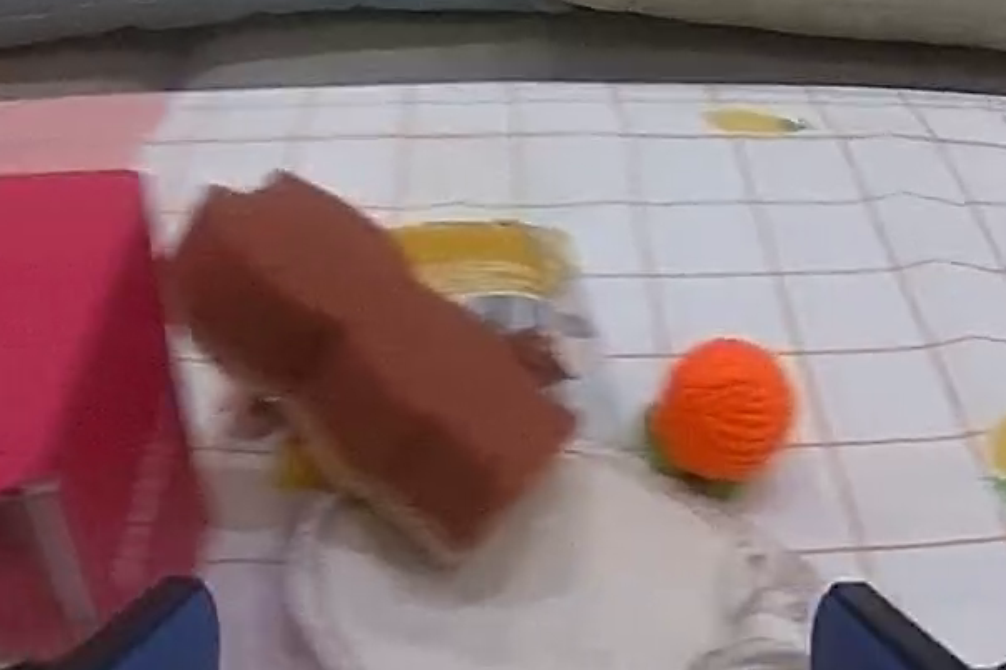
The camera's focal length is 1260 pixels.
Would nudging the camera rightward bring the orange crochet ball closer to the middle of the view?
Yes.
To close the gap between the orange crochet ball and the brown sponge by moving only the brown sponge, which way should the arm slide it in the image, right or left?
Right.
